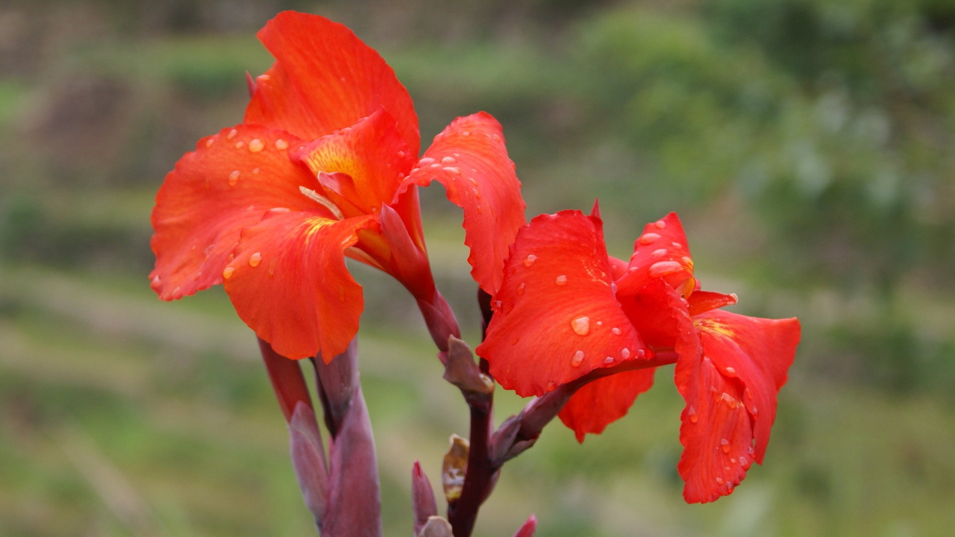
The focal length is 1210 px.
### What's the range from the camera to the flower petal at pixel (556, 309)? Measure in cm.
29.3 cm

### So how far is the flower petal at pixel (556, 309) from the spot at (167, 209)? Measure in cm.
11.6 cm

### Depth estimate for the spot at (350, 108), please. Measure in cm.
35.2 cm

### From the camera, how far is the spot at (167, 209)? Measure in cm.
33.5 cm

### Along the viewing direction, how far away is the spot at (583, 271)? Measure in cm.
30.1 cm

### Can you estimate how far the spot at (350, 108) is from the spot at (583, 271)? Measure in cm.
9.4 cm

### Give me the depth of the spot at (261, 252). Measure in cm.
30.1 cm

